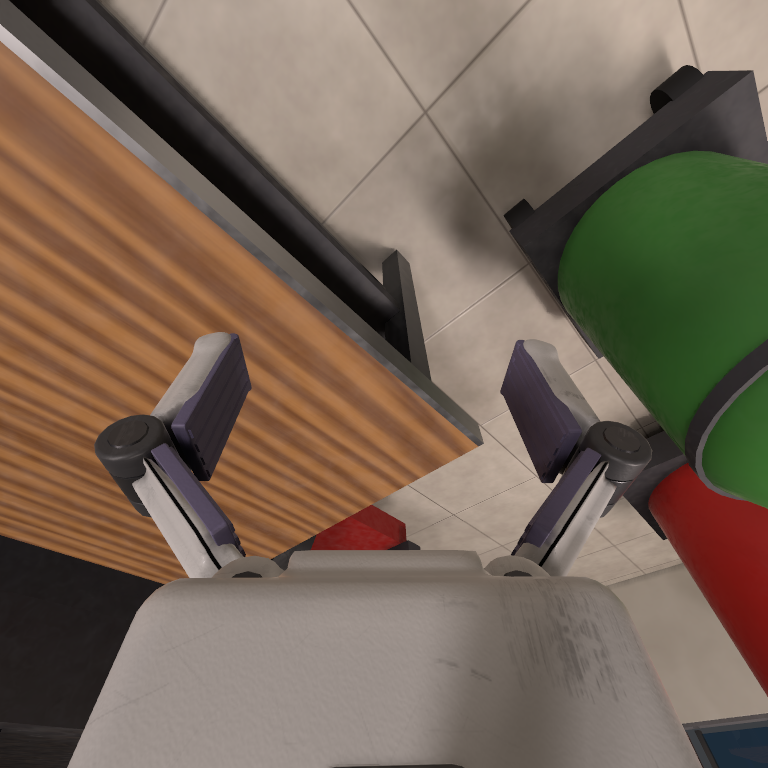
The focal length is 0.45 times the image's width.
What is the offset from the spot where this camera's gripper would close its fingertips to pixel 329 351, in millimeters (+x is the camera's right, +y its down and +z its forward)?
(-76, -39, 392)

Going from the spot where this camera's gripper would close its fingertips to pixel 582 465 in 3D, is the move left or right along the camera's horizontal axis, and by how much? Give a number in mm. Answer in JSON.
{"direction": "right", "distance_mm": 50}

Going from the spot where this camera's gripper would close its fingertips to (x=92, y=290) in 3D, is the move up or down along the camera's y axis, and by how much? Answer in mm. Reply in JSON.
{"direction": "up", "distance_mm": 110}

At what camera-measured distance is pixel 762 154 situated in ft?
2.906

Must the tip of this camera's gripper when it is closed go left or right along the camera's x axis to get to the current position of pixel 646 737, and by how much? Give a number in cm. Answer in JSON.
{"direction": "right", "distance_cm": 3.1}

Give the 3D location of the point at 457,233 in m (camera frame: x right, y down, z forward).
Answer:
(0.251, -0.515, 1.254)

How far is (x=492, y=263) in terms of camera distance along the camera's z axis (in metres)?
1.325

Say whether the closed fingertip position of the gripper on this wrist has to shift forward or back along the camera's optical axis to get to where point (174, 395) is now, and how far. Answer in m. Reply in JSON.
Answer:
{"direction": "back", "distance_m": 0.036}

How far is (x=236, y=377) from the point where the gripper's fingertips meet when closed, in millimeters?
50

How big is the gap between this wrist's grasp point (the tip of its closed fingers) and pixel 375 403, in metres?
0.462

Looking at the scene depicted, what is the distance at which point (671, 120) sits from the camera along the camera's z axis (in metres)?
0.881

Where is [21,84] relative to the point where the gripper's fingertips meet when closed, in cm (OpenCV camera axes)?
(-32.7, -26.4, 19.7)

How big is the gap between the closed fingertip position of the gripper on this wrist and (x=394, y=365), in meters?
0.413

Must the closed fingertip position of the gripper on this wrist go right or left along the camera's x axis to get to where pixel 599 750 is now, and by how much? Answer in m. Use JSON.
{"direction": "right", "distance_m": 0.026}

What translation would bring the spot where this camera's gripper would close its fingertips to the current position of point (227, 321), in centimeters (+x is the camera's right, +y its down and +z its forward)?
(-20.8, -7.6, 35.7)

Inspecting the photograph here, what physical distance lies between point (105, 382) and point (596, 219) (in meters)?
1.088

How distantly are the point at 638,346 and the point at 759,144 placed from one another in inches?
25.31

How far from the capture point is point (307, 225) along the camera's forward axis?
2.713 ft

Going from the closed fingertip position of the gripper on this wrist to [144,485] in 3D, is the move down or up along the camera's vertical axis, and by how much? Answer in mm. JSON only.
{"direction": "down", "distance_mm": 32}

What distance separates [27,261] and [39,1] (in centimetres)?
51.9
